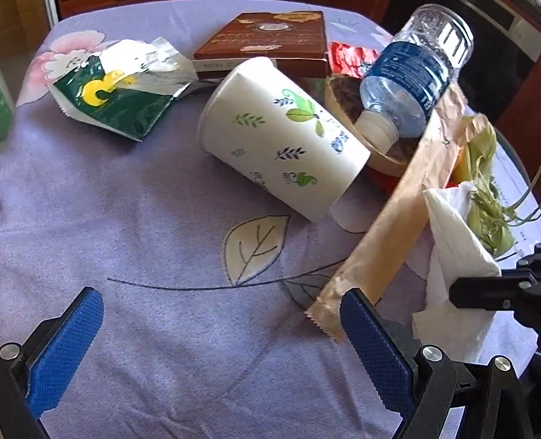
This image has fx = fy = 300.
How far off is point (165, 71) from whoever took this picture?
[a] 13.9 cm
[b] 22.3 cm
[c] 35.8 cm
b
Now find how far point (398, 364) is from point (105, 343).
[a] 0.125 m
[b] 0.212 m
a
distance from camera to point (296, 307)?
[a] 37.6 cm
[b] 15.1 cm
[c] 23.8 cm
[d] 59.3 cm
b
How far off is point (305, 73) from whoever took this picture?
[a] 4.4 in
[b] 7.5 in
b
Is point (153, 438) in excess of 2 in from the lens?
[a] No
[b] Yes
b
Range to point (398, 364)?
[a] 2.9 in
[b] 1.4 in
a
